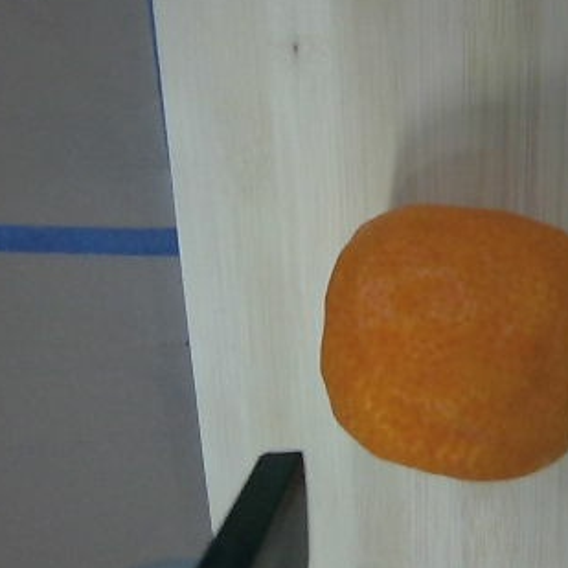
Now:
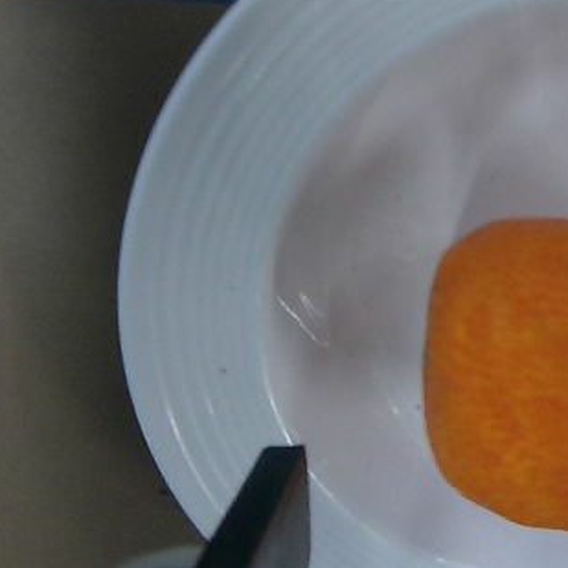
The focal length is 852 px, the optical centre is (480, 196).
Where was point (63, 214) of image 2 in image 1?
out of view
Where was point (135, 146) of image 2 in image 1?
out of view
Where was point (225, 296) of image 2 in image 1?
out of view
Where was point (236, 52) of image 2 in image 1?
out of view
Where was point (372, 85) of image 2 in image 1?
out of view
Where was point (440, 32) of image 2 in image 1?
out of view
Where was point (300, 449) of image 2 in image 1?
on the gripper
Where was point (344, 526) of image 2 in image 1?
out of view
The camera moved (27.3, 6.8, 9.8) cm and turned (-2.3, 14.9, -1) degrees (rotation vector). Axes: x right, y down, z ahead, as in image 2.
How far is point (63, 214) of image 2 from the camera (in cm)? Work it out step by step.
Match in image 1: out of view, so can't triangulate
Depth by eye ≈ 21.9 cm
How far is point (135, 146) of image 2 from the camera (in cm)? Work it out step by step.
Match in image 1: out of view, so can't triangulate
Depth by eye ≈ 21.5 cm
